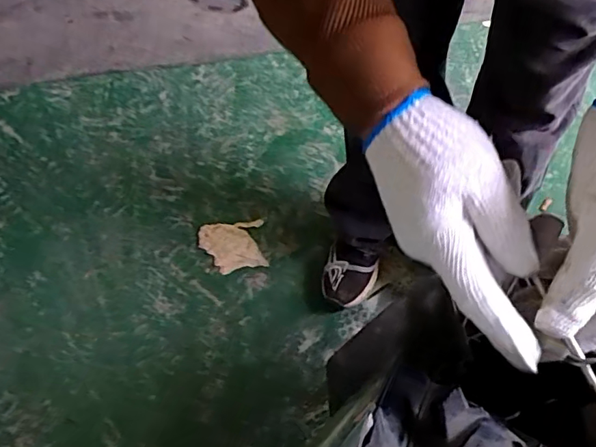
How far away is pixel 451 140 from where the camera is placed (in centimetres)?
30.1

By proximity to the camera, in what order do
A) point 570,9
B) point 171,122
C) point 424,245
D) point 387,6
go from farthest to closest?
point 171,122, point 570,9, point 387,6, point 424,245

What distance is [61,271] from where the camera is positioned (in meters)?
1.14

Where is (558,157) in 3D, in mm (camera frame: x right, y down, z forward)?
(370, -94, 716)

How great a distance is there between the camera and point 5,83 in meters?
1.35

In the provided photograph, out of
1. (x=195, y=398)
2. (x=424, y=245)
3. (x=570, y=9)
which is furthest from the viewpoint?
(x=195, y=398)

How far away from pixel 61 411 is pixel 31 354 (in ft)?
0.44

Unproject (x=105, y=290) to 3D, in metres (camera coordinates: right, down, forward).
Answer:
(-0.387, 0.136, 1.115)

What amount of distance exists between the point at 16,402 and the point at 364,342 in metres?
0.82

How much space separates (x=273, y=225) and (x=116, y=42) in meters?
0.64

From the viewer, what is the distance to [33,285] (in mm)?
1136

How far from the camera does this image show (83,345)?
1.06 metres

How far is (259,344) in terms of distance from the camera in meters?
1.03

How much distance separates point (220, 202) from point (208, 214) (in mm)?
38

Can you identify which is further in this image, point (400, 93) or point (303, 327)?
point (303, 327)

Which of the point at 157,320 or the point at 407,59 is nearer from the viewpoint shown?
the point at 407,59

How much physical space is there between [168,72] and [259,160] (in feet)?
1.13

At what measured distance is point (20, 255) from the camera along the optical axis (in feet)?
3.82

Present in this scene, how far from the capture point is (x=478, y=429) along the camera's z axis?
0.906 feet

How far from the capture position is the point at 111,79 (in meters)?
1.35

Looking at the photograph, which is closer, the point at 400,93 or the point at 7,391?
the point at 400,93

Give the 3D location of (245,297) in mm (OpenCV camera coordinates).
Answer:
(-102, 148, 1064)

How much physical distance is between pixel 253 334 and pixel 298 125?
0.50m
